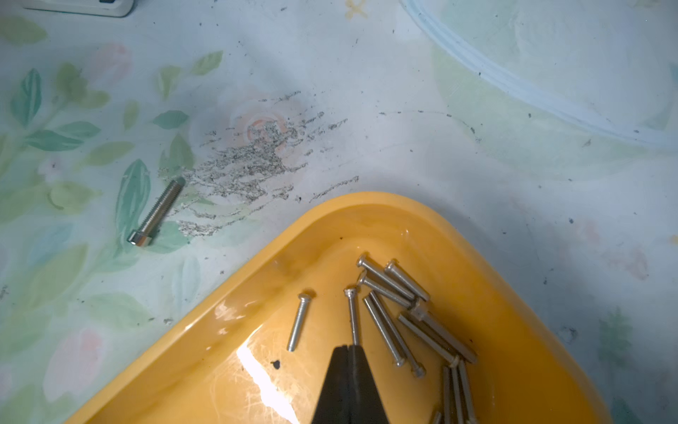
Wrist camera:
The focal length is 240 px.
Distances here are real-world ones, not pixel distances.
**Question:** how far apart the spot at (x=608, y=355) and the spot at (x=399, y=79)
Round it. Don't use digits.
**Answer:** Nine inches

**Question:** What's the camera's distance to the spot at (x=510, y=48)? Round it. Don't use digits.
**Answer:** Eight inches

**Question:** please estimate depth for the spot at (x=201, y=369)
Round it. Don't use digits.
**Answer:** Six inches

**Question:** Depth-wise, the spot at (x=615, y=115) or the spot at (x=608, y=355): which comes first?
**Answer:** The spot at (x=608, y=355)

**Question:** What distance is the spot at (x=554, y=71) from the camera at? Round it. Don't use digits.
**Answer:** Eight inches

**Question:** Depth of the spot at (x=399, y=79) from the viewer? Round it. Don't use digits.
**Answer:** Eight inches

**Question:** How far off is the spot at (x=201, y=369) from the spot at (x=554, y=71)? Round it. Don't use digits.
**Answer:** Thirteen inches

